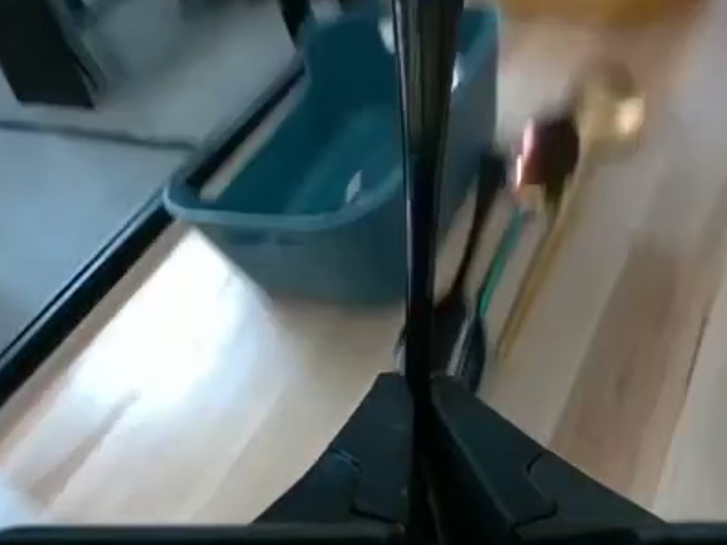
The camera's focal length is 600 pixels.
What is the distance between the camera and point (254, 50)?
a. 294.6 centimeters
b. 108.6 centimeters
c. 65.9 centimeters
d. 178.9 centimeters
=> a
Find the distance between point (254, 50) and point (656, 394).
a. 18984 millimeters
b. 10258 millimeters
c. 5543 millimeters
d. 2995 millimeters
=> d
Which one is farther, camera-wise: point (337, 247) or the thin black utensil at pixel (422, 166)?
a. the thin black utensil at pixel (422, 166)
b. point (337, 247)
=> b
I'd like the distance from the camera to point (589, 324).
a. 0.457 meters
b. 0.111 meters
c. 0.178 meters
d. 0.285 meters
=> d
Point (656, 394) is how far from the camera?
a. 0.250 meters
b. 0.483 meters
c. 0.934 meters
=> a
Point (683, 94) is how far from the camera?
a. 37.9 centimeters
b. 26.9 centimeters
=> a
